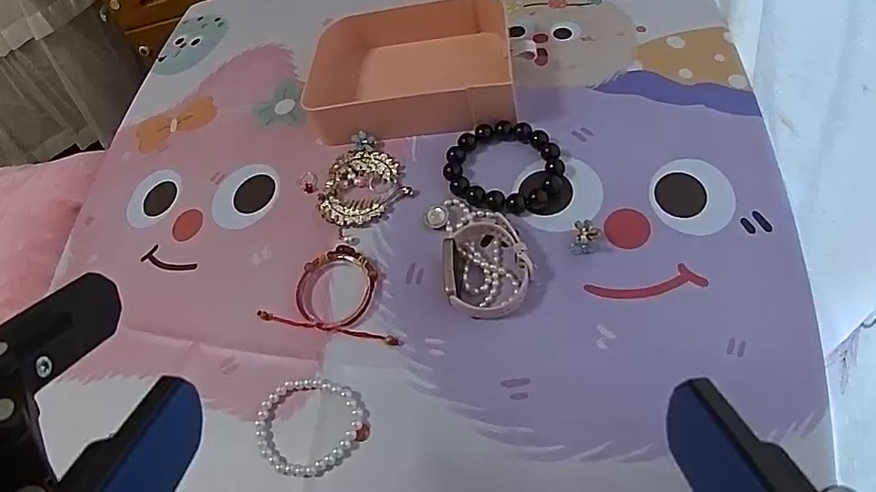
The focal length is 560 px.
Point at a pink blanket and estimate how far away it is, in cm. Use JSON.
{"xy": [1, 222], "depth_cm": 75.2}
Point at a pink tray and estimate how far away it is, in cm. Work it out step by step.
Location: (420, 67)
Edge pixels: (307, 80), (509, 57)
Size in pixels = √((509 − 307)² + (80 − 57)²) = 203 px
Physical size ≈ 18.7 cm
Depth = focal length × physical size / size in pixels = 560 × 18.7 / 203 = 51.6 cm
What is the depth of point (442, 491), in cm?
30.9
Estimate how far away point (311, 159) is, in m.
0.482
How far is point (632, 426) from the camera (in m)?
0.307
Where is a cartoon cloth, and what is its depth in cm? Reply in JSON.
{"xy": [515, 489], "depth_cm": 30.1}
